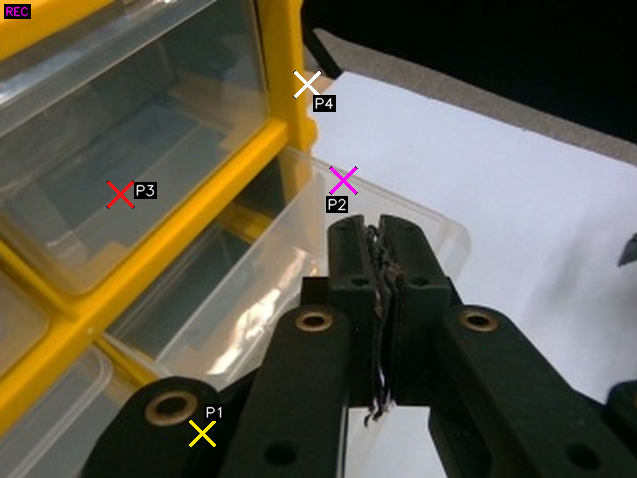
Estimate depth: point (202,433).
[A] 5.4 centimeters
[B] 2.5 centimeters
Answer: [A] 5.4 centimeters
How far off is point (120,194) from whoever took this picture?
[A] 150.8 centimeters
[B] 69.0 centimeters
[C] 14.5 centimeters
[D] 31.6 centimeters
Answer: [C] 14.5 centimeters
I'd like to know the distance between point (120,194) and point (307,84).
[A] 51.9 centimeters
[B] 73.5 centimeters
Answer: [A] 51.9 centimeters
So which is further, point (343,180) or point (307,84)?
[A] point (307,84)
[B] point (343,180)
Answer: [A] point (307,84)
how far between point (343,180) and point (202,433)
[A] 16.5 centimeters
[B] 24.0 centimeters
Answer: [A] 16.5 centimeters
